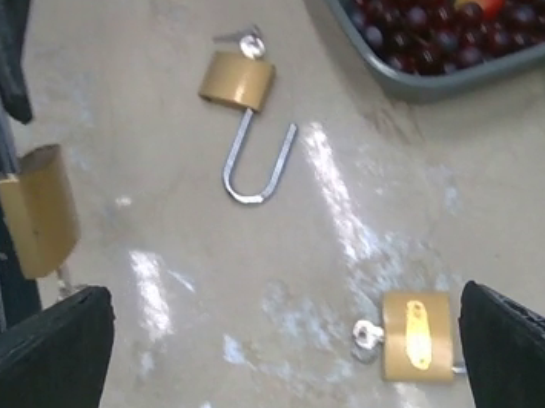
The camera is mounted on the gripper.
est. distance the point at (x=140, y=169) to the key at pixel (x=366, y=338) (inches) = 9.4
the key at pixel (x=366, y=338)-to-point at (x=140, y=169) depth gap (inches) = 3.0
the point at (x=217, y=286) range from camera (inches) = 19.0
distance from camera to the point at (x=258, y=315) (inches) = 18.6
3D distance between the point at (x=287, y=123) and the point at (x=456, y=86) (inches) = 5.7
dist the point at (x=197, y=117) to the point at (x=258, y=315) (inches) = 7.2
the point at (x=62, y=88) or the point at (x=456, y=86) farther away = point at (x=62, y=88)
